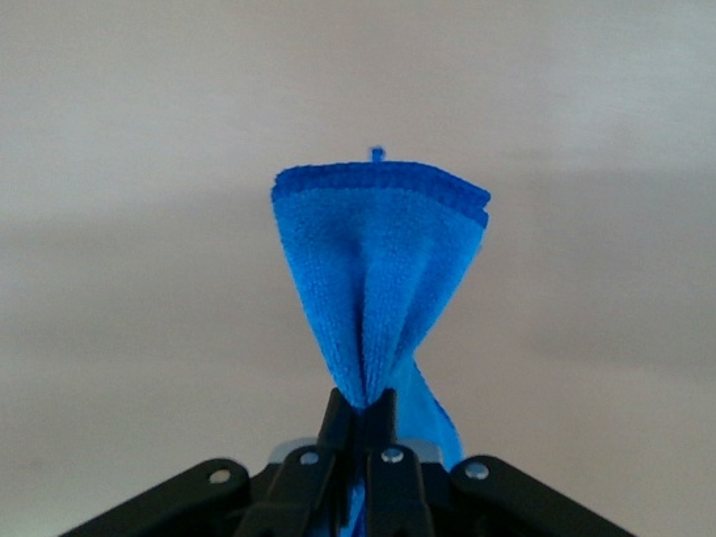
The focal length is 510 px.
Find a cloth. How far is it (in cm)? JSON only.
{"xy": [380, 235], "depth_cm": 15.2}
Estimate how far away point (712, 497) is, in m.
0.38
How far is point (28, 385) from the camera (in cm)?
50.7
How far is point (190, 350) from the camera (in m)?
0.47
